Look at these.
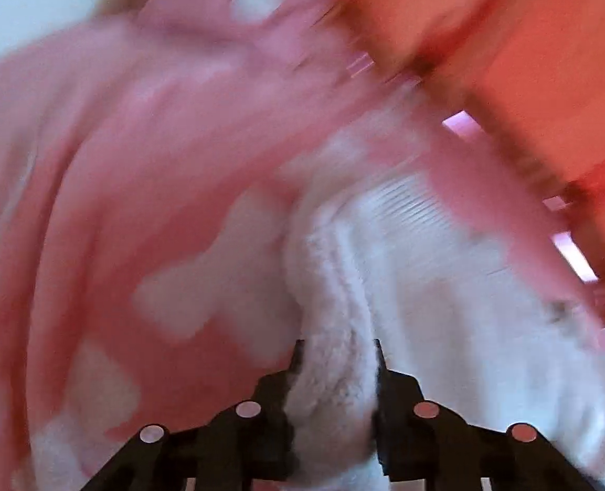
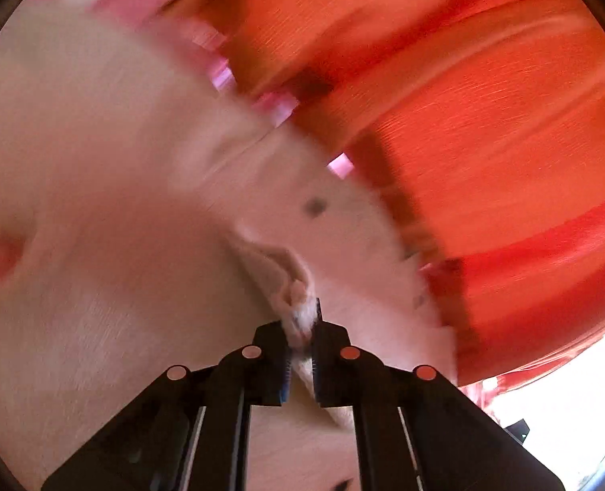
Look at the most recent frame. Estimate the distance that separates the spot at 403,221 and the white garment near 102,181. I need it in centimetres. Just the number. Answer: 35.8
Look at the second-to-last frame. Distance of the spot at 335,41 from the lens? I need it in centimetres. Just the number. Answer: 40.7
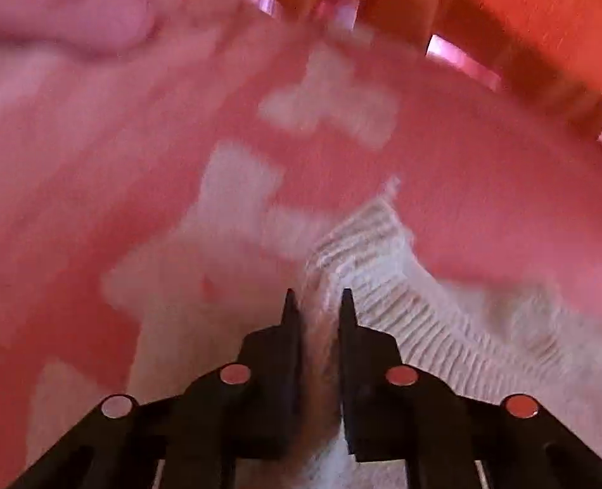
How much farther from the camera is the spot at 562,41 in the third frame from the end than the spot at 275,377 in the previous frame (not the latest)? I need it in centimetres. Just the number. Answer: 18.3
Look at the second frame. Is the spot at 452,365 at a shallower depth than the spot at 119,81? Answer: no
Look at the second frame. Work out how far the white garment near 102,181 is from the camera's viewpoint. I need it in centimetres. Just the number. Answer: 11.0
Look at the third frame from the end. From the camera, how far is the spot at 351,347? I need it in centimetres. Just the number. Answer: 9.7
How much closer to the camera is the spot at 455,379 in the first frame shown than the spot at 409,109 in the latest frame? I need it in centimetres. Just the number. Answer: 9.7
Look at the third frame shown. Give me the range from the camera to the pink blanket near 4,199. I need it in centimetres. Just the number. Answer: 16.3
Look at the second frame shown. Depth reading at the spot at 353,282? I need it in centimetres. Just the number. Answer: 25.6
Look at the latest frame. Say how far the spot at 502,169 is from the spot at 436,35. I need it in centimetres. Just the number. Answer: 15.6
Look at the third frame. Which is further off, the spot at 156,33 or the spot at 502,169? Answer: spot at 502,169
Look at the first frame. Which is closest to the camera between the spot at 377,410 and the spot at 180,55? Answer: spot at 377,410
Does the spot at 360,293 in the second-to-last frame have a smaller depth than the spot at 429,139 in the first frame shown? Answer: yes
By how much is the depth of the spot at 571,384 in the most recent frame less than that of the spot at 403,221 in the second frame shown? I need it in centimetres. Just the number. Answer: 15.8
